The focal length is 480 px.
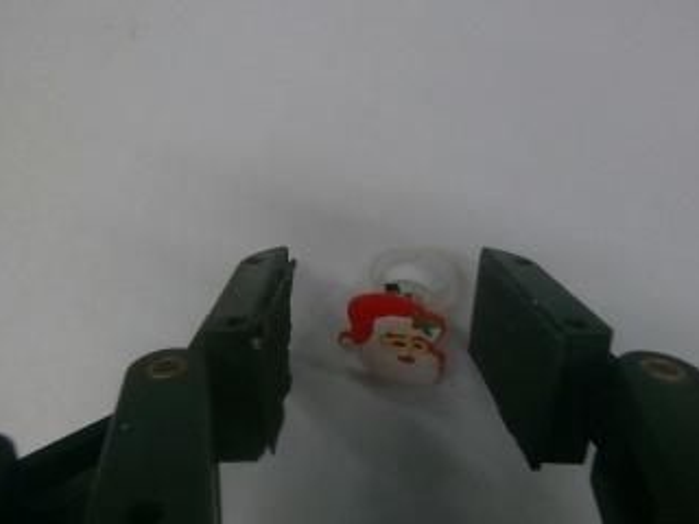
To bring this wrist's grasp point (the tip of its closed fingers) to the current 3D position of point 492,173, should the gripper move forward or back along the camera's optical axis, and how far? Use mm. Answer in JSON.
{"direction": "forward", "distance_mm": 26}

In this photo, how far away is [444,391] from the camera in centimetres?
11.0

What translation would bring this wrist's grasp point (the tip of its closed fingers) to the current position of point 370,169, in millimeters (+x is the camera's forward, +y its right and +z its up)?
(26, 0, 33)

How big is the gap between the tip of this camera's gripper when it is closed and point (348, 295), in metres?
0.010

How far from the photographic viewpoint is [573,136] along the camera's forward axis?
14.5 centimetres

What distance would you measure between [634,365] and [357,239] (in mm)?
75

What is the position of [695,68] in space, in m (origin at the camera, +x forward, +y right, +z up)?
(0.159, 0.114, 0.064)

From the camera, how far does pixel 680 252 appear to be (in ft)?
0.417

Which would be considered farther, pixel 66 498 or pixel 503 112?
pixel 503 112

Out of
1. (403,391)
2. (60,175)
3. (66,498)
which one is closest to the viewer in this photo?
(66,498)

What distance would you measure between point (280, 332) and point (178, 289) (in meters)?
0.049

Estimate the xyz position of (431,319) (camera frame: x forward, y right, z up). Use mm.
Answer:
(94, 16, -11)

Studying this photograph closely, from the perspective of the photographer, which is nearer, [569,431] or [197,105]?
[569,431]

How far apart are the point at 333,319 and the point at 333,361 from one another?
1.0cm

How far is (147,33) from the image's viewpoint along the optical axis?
6.51 inches

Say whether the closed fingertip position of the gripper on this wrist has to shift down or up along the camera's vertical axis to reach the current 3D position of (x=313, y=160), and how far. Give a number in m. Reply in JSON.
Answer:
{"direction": "up", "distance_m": 0.036}

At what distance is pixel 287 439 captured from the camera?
105 millimetres

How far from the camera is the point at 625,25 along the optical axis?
6.63 inches

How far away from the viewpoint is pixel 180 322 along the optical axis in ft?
0.383

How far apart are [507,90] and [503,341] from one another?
10.1 centimetres

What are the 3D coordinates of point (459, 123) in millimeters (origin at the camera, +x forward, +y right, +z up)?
(147, 34, 43)

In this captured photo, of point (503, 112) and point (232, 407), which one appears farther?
point (503, 112)

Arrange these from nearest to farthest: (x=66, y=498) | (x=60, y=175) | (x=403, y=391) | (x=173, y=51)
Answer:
(x=66, y=498)
(x=403, y=391)
(x=60, y=175)
(x=173, y=51)

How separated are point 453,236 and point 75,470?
9.9cm

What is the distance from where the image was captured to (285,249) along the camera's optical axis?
9.7 cm

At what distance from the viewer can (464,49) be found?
16.2 cm
